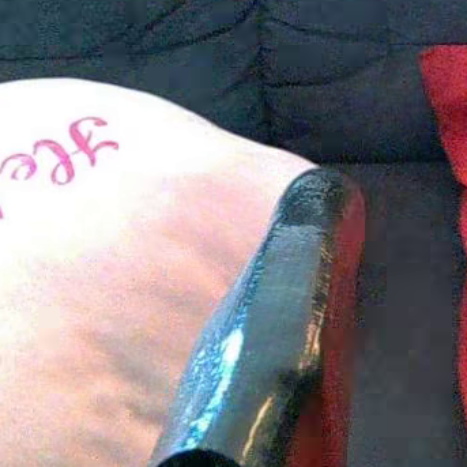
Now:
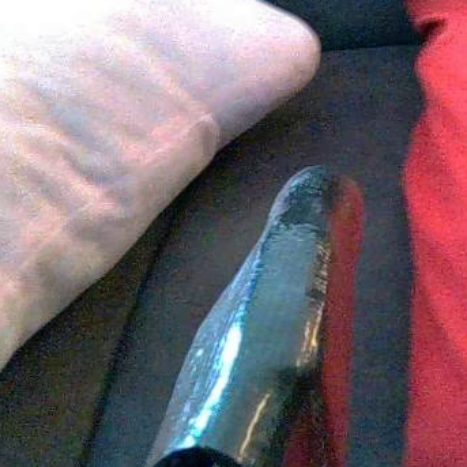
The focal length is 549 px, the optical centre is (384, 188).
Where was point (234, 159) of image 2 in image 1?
hidden
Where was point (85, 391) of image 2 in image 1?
out of view
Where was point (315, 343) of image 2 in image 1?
on the gripper
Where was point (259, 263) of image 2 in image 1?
on the gripper
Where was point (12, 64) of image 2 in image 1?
[72, 312]
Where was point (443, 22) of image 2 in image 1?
out of view
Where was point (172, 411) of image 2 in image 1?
on the gripper
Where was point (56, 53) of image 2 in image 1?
[113, 286]
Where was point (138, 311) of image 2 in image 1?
out of view
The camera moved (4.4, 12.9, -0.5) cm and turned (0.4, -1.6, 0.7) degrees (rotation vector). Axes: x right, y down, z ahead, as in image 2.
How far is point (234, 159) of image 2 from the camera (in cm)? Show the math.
Match in image 1: hidden, so can't triangulate
Depth ~ 42.8 cm
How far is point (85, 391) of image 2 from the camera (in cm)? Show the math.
Match in image 1: out of view, so can't triangulate
Depth ~ 30.8 cm
